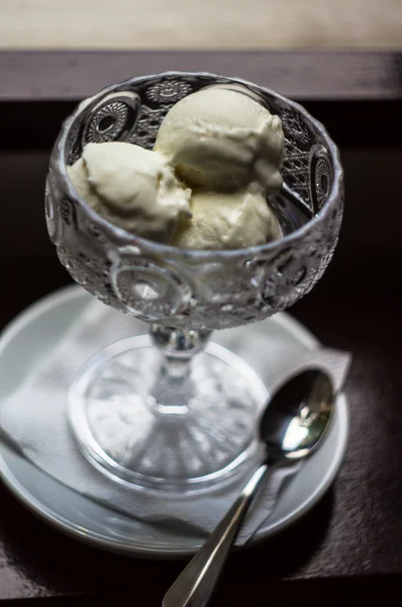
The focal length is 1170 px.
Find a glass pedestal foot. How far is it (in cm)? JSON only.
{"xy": [160, 425], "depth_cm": 48.4}
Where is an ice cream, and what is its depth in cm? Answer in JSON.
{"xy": [193, 175], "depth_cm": 41.0}
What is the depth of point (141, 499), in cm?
44.7
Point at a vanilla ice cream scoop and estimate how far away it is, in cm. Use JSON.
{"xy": [222, 141], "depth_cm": 40.2}
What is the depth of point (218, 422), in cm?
49.1
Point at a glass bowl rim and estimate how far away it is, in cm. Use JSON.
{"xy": [182, 251], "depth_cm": 37.6}
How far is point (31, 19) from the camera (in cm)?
55.8
